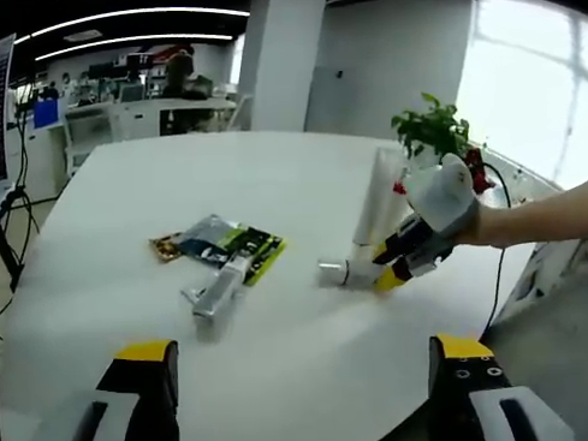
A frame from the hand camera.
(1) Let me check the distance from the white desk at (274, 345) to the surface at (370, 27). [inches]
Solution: 146.9
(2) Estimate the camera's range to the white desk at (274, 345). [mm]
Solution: 255
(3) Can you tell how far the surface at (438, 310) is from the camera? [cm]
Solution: 31.9
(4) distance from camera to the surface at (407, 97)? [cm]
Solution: 246.2
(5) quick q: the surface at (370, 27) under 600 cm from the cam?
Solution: Yep
